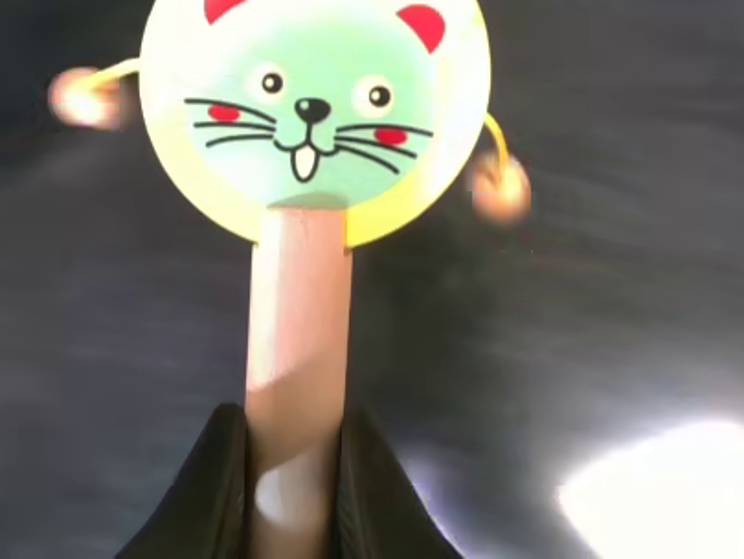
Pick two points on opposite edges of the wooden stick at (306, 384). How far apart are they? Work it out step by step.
Physical size: about 1.4 cm
Edge pixels: (246, 382), (343, 386)
Apparent size = sqrt((343 - 246)^2 + (386 - 382)^2) = 97 px
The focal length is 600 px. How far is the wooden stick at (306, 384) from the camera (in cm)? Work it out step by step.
Distance = focal length * physical size / apparent size = 600 * 1.4 / 97 = 8.7 cm
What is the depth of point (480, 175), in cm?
20.1
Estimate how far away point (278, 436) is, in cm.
8.4
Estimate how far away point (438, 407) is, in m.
0.193
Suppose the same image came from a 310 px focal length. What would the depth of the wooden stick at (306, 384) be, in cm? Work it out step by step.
Distance = focal length * physical size / apparent size = 310 * 1.4 / 97 = 4.5 cm
